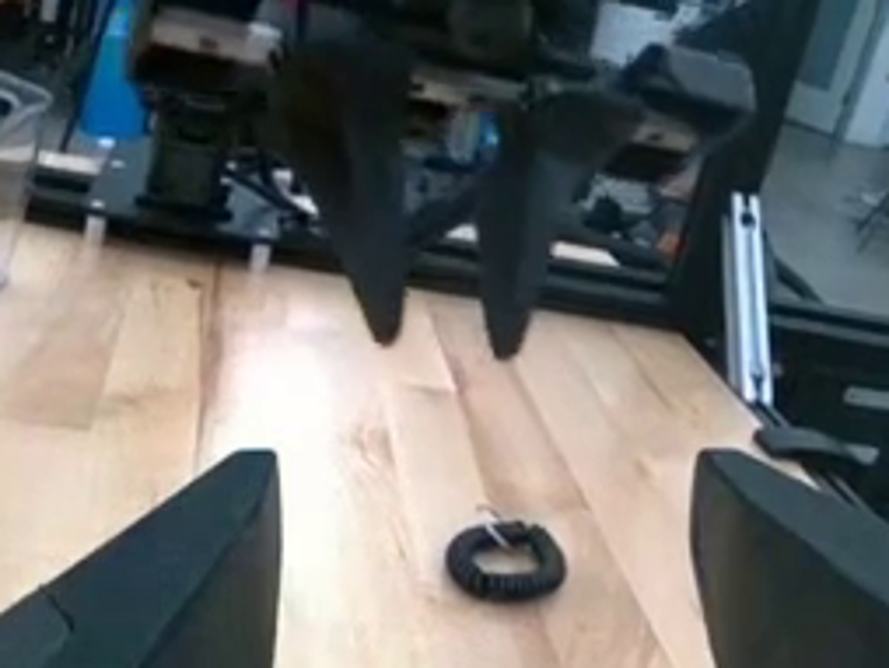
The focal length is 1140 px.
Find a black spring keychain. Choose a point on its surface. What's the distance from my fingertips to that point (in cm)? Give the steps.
Where the fingertips would meet: at (496, 508), depth ≈ 11.0 cm
Black spring keychain: at (502, 533), depth ≈ 47.9 cm
Forward = object depth − fingertip depth = 47.9 − 11.0 = 36.9 cm
Right of the fingertips ≈ 3.7 cm
Down from the fingertips ≈ 7.5 cm
Distance = √(forward² + right² + down²) = √(36.9² + 3.7² + 7.5²) = 37.8 cm
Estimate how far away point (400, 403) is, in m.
0.602
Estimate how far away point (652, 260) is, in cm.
87.0
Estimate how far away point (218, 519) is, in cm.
8.9
